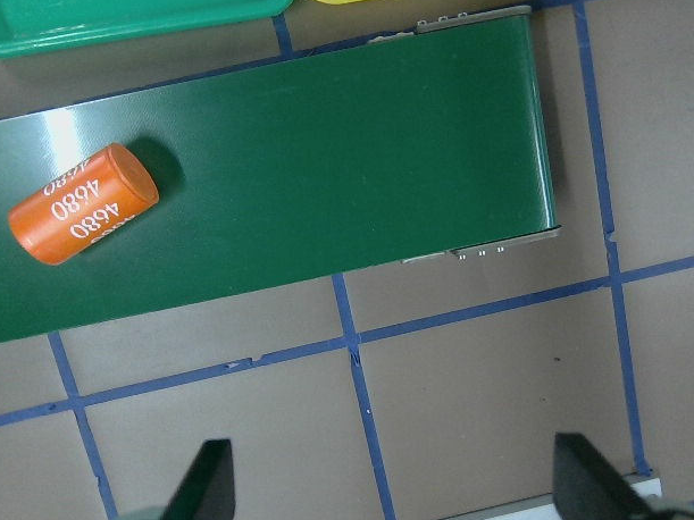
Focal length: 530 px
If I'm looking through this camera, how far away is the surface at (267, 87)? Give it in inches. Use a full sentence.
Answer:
Seen from the camera, the surface at (267, 87) lies at a depth of 14.1 inches.
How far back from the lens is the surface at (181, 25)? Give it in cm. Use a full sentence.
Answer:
The camera is separated from the surface at (181, 25) by 39.0 centimetres.
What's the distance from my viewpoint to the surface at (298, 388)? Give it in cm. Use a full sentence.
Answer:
The depth of the surface at (298, 388) is 46.9 centimetres.
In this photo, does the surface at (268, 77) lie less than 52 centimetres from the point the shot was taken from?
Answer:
Yes
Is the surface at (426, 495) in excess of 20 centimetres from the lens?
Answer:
Yes
